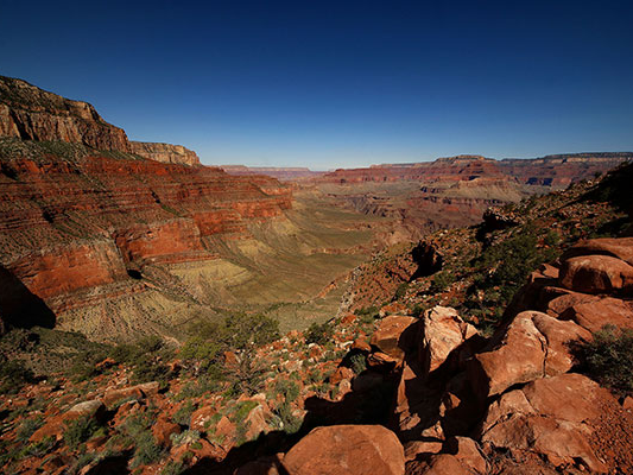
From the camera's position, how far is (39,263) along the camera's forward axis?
33.3 metres

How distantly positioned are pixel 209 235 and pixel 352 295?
1938 inches

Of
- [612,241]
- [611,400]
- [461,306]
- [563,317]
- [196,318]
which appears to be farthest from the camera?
[196,318]

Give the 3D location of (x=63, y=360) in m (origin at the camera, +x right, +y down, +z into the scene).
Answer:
(-24.00, 11.72, 25.97)

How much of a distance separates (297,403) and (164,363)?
14.0 m

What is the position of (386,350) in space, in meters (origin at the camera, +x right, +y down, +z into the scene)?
(3.14, 5.06, 11.91)

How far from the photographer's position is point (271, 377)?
47.0 ft

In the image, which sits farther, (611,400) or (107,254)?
(107,254)

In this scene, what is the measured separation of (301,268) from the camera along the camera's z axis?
70.0 m

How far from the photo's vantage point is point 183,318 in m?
38.9

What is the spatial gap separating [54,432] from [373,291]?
83.7 ft

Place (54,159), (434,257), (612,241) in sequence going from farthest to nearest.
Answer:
(54,159) → (434,257) → (612,241)

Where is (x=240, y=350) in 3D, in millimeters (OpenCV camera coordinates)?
(-5189, 7821, 18568)

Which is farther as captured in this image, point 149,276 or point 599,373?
point 149,276

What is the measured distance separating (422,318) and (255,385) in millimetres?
8971

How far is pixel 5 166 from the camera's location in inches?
1556

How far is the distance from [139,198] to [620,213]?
67103mm

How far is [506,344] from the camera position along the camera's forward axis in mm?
6097

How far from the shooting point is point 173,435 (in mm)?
10620

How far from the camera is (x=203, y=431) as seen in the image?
11143mm

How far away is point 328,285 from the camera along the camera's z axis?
58.1 metres

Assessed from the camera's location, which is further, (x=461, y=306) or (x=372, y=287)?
(x=372, y=287)

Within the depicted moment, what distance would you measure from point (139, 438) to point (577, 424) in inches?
559
